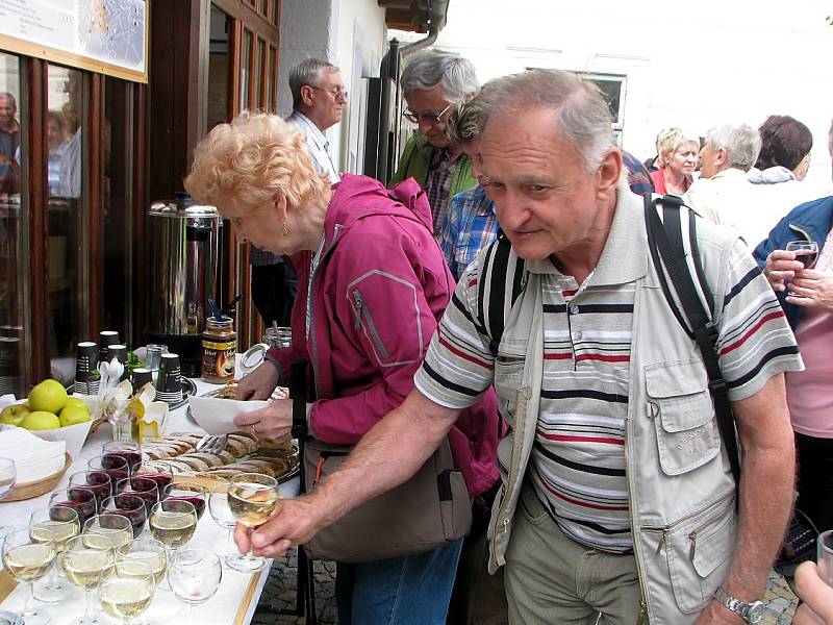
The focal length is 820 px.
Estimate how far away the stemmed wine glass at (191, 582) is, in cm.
148.6
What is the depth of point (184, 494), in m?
1.838
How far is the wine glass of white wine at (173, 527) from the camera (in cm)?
163.4
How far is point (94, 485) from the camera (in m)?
1.797
